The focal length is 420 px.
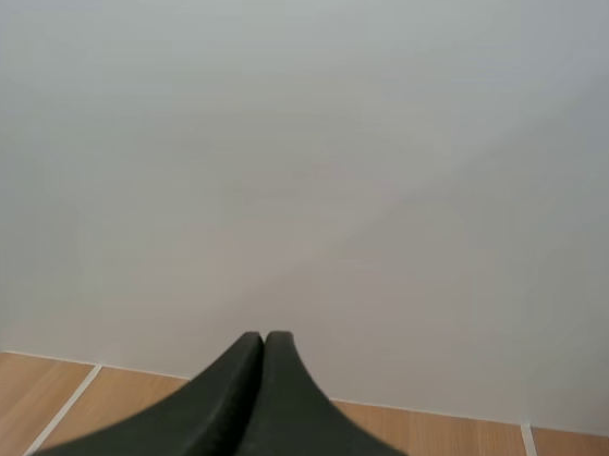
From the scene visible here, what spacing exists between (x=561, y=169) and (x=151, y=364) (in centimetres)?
58.3

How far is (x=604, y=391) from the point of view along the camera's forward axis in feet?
1.542

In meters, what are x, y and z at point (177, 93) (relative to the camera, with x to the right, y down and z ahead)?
(-0.121, -0.128, 0.405)

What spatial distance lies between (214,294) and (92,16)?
1.047ft

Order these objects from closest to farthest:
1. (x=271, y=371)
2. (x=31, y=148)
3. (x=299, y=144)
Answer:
(x=271, y=371)
(x=299, y=144)
(x=31, y=148)

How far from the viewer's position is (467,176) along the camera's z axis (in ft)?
1.272

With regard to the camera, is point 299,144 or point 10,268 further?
point 10,268

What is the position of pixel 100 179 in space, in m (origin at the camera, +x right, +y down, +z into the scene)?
(-0.227, -0.055, 0.476)

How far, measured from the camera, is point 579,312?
43.0 cm

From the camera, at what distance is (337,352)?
0.531 metres

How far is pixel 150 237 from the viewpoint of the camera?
0.505 metres

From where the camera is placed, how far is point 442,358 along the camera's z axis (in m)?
0.499

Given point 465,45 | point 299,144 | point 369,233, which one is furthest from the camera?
point 369,233

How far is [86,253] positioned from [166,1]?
32.8 cm

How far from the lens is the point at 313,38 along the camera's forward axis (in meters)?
0.356

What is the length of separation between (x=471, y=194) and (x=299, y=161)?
6.59 inches

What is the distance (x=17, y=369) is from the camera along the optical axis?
660mm

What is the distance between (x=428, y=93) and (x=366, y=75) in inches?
2.17

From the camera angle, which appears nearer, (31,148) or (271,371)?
(271,371)

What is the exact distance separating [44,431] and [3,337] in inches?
8.11

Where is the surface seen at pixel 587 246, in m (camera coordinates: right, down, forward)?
(0.271, 0.018, 0.394)

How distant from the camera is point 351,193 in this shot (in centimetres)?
42.1

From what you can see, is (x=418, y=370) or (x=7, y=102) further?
(x=418, y=370)
